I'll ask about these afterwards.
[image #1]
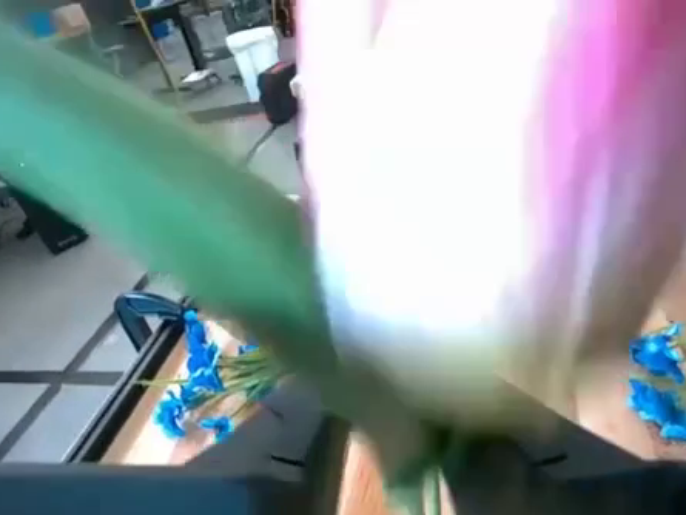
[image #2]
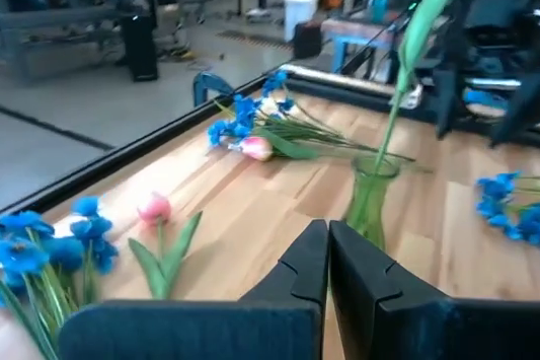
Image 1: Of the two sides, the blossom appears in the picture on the right.
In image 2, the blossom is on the left.
